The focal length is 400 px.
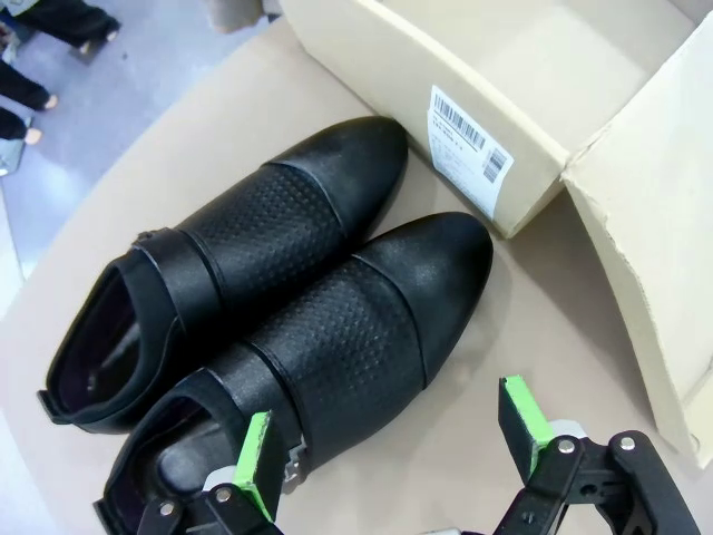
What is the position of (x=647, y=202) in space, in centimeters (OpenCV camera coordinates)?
(12.3, -3.1, 14.0)

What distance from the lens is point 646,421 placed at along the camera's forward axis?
0.212 meters

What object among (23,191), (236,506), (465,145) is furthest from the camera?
(23,191)

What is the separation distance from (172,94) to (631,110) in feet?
5.548

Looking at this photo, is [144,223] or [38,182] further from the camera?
[38,182]

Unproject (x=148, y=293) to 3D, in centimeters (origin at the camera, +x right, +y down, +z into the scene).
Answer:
(-9.9, 0.9, 17.3)

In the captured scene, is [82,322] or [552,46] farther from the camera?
[552,46]

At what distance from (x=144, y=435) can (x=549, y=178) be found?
0.723 feet

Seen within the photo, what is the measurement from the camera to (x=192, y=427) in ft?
0.566

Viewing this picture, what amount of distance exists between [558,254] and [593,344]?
6.3cm

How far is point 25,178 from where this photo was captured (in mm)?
1560

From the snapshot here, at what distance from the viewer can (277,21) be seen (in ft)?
0.991

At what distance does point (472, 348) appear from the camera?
0.241 meters

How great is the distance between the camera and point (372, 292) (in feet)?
0.688

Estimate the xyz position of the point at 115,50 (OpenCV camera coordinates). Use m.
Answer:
(-1.225, -1.126, 1.552)

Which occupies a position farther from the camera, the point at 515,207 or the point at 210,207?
the point at 210,207

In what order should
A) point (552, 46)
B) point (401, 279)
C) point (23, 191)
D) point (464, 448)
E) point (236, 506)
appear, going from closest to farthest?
1. point (236, 506)
2. point (401, 279)
3. point (464, 448)
4. point (552, 46)
5. point (23, 191)

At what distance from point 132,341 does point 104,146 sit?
67.53 inches

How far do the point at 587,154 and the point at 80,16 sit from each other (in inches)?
90.49

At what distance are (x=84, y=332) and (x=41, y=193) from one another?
196.7 cm

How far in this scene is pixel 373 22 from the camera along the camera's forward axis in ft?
0.529

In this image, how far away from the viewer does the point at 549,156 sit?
0.132 metres

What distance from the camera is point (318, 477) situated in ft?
0.808
